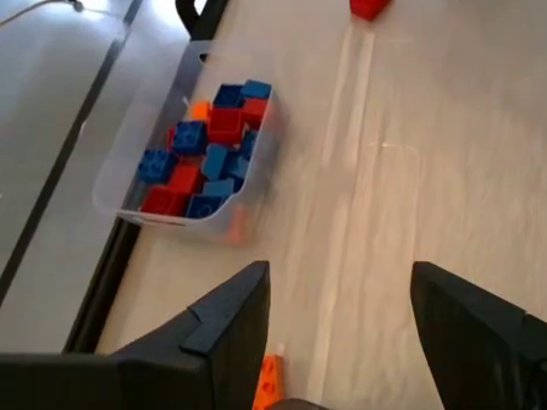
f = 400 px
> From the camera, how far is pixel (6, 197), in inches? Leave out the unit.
71.5
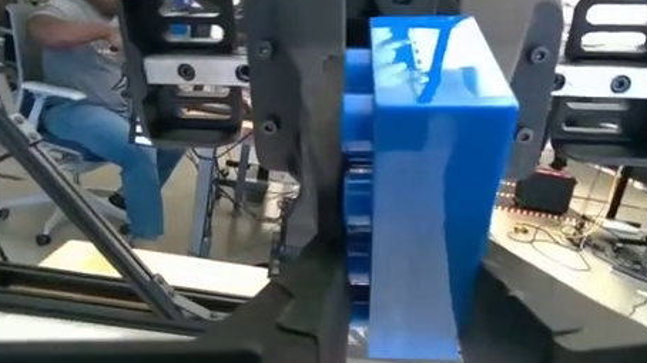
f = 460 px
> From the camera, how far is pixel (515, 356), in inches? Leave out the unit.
2.7
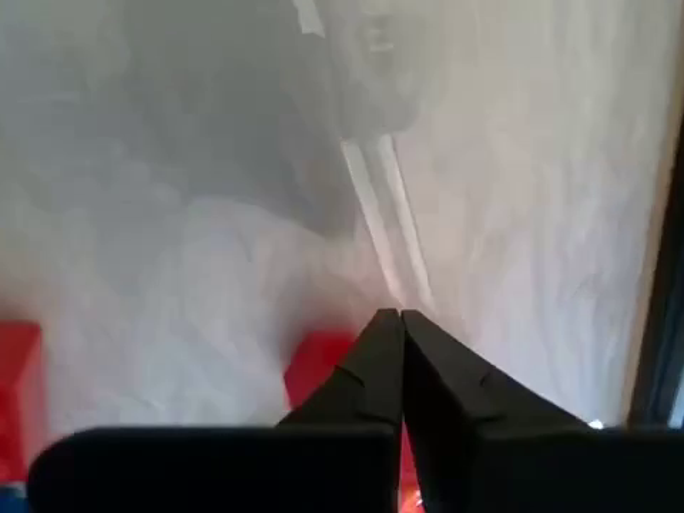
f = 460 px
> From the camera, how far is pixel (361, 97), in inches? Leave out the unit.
4.1
